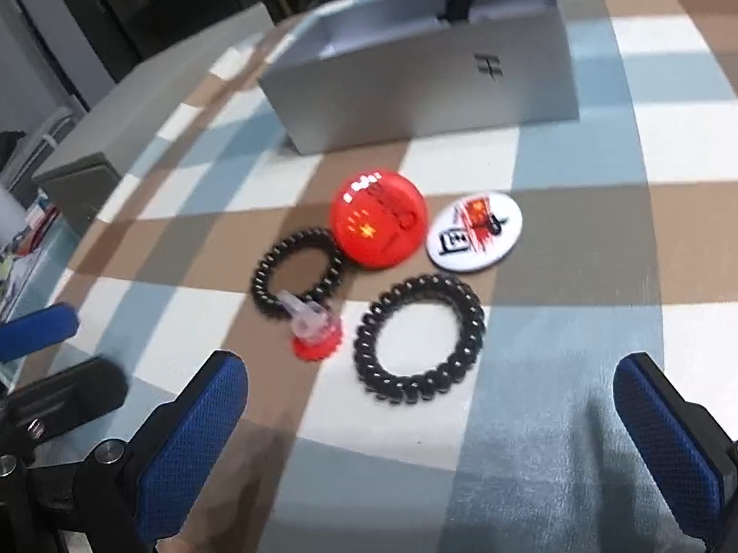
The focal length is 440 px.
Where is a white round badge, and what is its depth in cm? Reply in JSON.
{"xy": [475, 232], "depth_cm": 18.1}
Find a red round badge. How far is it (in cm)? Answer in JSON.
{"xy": [379, 219], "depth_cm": 18.9}
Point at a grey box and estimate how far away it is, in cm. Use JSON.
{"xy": [376, 68], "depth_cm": 22.4}
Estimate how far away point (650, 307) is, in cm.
14.0
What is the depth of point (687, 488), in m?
0.064
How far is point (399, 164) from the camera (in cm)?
24.3
